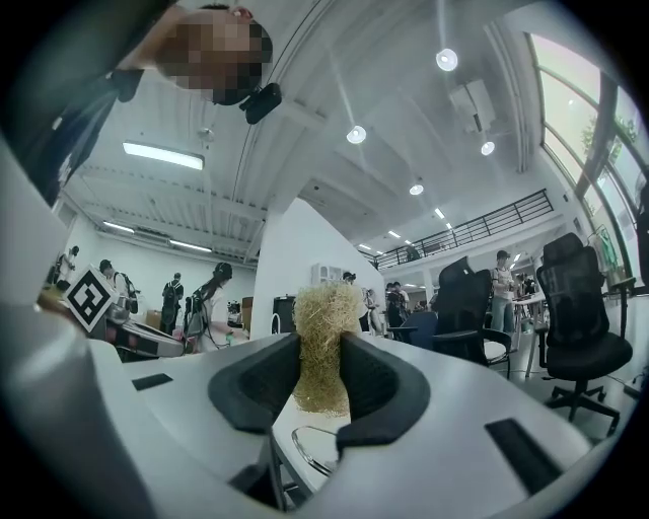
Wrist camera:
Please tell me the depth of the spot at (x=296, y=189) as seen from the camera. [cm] 194.1 cm
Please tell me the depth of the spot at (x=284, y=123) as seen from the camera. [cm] 129.3 cm
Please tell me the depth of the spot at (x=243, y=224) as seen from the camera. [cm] 322.8 cm
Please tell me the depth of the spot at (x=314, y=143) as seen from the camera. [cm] 132.0 cm
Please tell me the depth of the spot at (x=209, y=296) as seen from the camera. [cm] 115.9 cm
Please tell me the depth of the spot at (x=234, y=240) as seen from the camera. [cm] 393.9 cm
